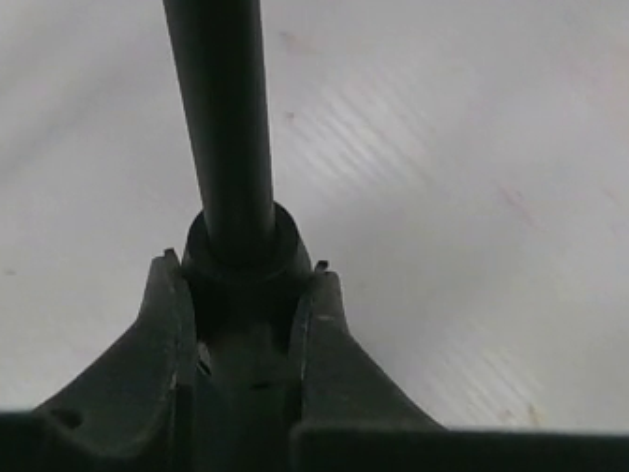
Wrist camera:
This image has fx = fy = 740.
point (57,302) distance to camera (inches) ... 10.5
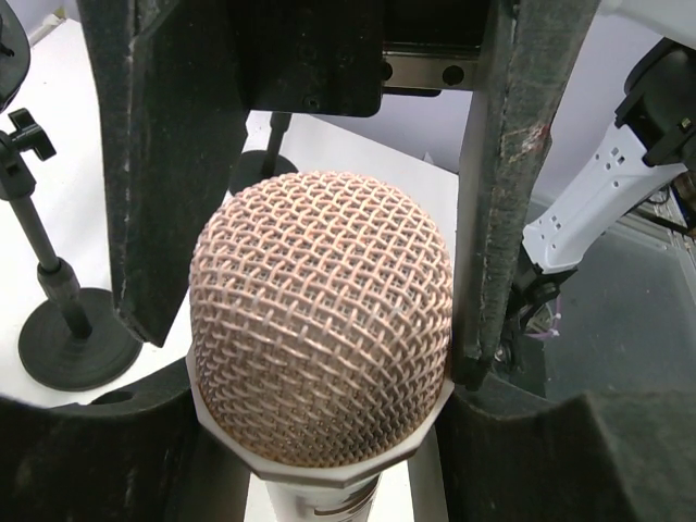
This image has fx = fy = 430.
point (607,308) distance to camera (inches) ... 28.7
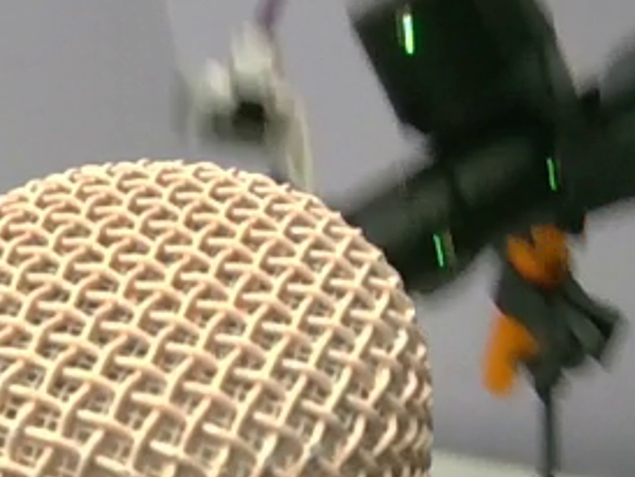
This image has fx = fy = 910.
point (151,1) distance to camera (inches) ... 34.8
